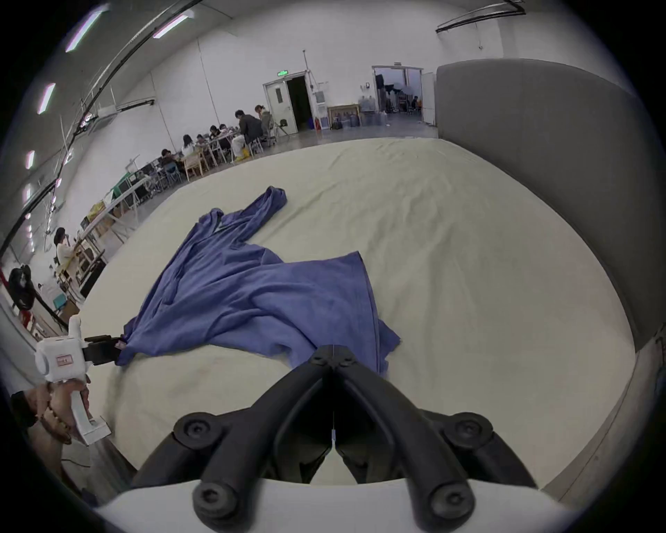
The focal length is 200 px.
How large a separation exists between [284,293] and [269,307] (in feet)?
0.10

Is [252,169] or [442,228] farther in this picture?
[252,169]

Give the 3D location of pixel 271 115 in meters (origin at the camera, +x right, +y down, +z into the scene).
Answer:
(-1.651, -4.080, 4.127)

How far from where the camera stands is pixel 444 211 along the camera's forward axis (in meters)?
0.39

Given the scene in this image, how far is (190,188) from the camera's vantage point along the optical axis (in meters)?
1.03

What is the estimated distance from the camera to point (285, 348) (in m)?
0.23

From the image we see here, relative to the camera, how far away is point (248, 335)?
0.814 ft

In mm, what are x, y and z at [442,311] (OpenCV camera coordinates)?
(146, 59, 231)

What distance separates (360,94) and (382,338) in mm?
7319

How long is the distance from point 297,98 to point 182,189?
21.051 ft

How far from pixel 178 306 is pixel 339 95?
23.742 ft

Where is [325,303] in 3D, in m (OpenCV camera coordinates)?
(-0.009, 0.051, 0.267)

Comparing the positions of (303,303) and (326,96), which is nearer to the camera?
(303,303)

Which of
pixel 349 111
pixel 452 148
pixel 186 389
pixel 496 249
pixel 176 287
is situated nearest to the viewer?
pixel 186 389

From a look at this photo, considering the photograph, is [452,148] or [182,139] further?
[182,139]

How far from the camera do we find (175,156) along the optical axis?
3.98 meters

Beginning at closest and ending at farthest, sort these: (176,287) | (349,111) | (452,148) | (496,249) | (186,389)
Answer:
(186,389), (496,249), (176,287), (452,148), (349,111)

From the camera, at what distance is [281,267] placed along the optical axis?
0.33 m

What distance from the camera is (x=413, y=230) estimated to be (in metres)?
0.35

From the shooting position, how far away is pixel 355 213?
41.9cm

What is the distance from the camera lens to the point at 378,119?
4782 mm

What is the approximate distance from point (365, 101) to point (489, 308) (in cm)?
687.1

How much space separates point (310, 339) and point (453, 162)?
2.628ft
